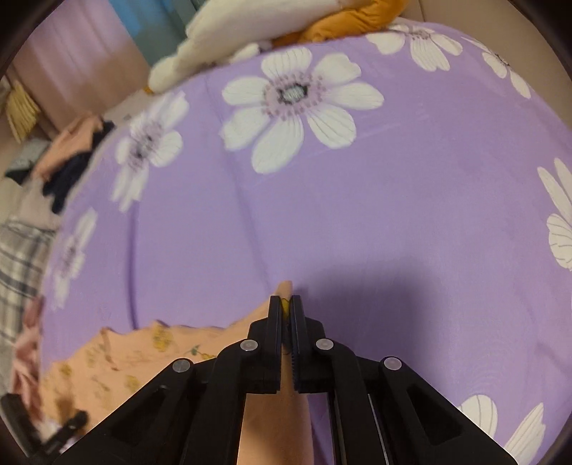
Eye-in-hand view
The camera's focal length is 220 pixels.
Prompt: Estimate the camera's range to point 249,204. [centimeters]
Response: 20.3

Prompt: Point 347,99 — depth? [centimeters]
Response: 22.9

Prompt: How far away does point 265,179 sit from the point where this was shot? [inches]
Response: 8.3

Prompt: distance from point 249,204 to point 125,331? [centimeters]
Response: 19.3

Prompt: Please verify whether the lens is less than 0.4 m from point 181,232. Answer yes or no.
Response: yes

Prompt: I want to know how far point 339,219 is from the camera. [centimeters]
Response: 16.7

